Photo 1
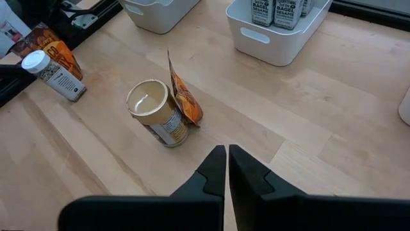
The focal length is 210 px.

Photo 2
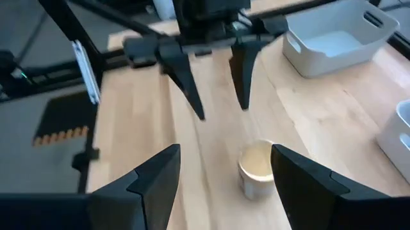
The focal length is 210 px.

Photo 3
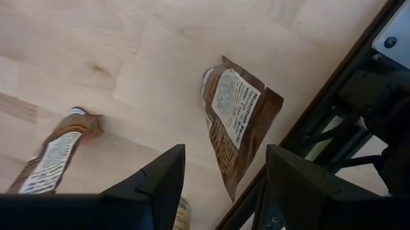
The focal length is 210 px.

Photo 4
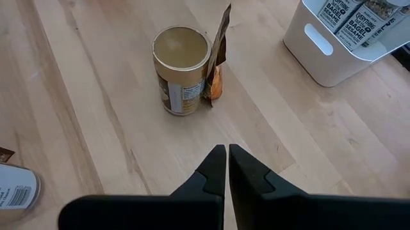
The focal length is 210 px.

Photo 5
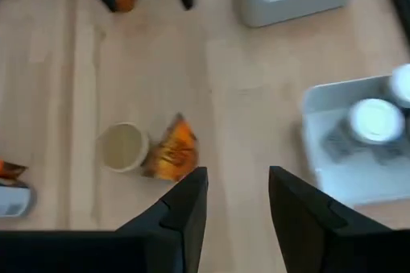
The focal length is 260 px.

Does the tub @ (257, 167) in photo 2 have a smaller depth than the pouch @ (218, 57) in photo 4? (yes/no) No
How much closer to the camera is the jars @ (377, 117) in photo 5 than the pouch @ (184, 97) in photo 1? 5.2 centimeters
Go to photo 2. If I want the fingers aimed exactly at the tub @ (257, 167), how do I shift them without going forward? Right 5.4 centimeters / down 9.6 centimeters
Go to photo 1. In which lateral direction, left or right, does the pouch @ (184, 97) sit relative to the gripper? Left
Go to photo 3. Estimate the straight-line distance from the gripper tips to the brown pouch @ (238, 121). 2.9 centimeters
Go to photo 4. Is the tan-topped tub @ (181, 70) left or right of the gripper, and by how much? Left 3.4 centimeters
